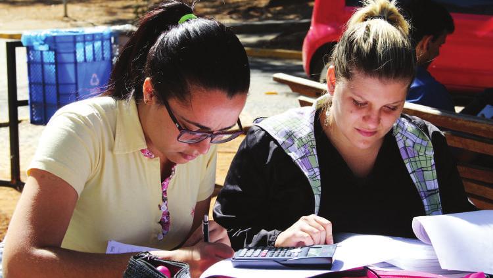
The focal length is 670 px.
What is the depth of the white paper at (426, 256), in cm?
184.7
